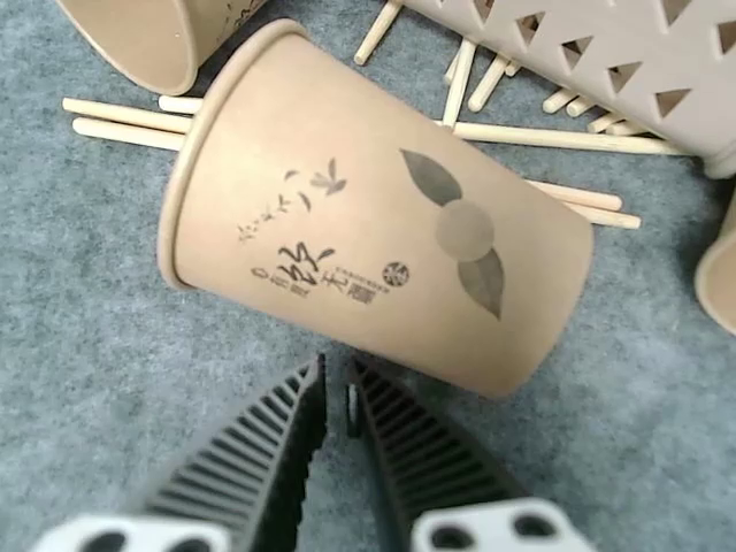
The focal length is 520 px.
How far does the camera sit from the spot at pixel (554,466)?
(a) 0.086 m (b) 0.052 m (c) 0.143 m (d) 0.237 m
(c)

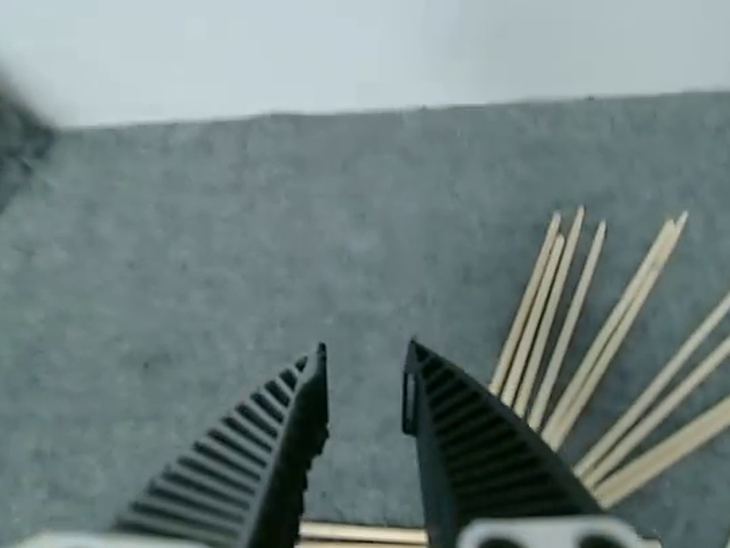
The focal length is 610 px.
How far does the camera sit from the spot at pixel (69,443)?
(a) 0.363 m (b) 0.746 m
(a)

